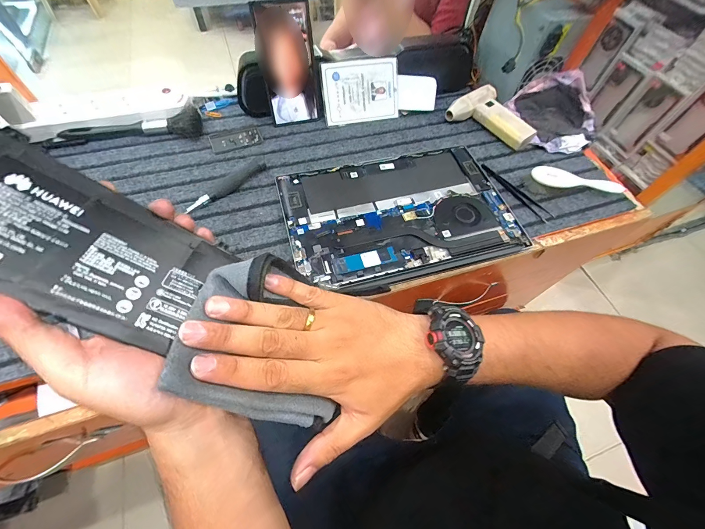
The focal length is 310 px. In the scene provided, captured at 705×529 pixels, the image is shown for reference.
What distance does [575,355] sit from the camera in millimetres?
273

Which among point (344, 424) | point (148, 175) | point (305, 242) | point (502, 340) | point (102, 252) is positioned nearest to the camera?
point (102, 252)

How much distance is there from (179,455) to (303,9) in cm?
54.1

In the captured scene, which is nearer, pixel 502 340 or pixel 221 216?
pixel 502 340

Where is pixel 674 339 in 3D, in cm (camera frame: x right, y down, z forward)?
(28.8, 6.7, 27.5)

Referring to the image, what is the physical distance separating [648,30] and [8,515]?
6.707 feet

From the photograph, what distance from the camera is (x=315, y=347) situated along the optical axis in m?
0.219

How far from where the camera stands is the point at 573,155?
0.536 meters

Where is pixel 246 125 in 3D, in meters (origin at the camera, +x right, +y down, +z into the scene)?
(-0.184, -0.240, 0.534)

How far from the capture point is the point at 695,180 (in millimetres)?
1515

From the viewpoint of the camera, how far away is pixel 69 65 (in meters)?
1.886

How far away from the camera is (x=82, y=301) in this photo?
0.175 metres

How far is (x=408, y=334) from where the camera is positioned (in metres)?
0.250

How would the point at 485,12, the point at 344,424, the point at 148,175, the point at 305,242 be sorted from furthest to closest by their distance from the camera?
the point at 485,12 > the point at 148,175 > the point at 305,242 > the point at 344,424

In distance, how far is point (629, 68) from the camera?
2.713 feet

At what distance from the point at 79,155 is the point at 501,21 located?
0.733 metres

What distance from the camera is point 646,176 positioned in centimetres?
90.4

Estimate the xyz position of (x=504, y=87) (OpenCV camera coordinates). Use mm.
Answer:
(280, -326, 567)

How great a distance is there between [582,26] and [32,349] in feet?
2.435

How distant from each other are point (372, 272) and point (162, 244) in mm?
236

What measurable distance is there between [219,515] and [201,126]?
53.5 centimetres

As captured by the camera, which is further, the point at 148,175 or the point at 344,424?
the point at 148,175

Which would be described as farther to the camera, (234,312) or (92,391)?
(234,312)
